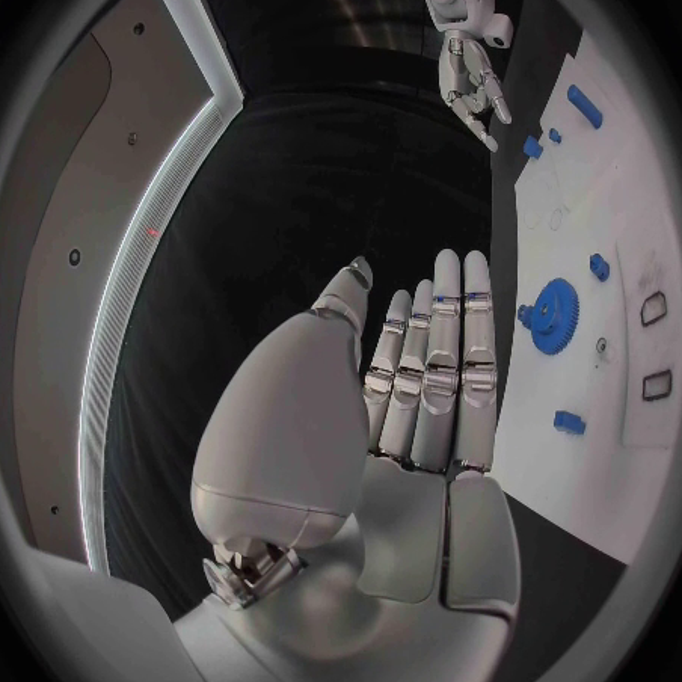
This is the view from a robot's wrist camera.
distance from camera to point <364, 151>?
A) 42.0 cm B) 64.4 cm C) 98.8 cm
B) 64.4 cm

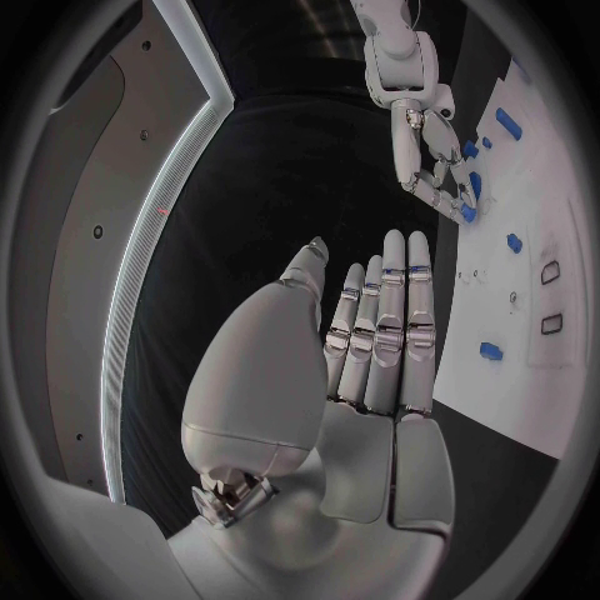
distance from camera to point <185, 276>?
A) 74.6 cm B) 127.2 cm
A) 74.6 cm

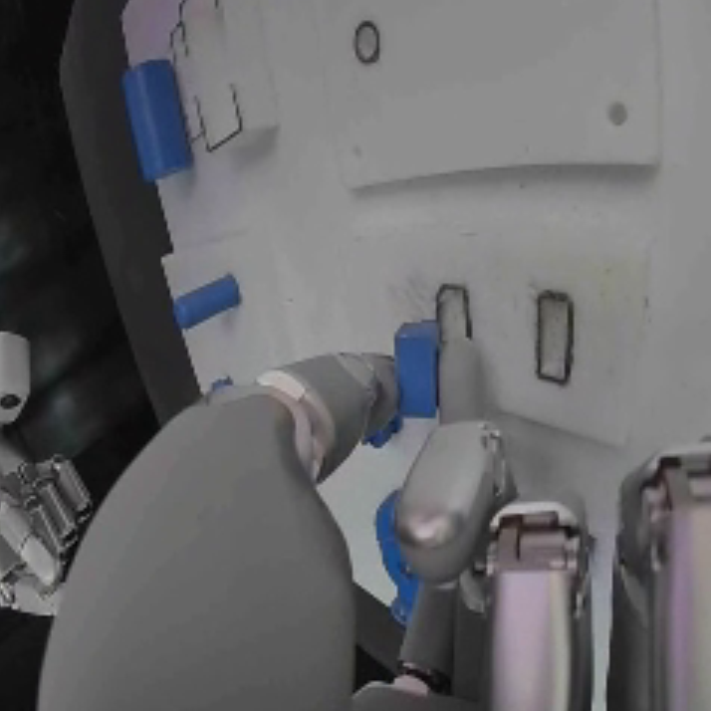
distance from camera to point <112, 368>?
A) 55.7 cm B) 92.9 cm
B) 92.9 cm

